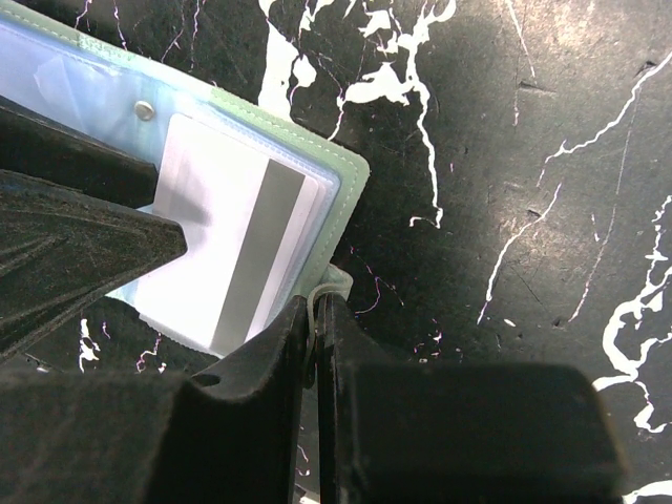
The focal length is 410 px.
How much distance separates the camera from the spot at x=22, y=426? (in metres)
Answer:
Maybe 0.03 m.
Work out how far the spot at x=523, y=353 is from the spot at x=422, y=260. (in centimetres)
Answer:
Roughly 5 cm in a straight line.
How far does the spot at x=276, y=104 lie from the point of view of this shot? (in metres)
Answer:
Looks like 0.13 m.
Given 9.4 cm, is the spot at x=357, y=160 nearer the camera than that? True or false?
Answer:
False.
